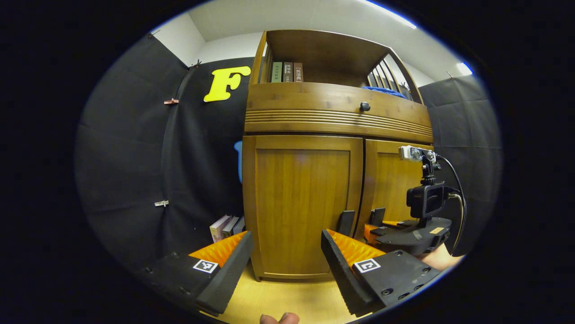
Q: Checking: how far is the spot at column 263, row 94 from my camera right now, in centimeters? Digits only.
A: 31.8
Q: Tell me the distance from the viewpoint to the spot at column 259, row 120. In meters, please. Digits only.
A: 0.316
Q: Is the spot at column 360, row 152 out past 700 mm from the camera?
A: No.
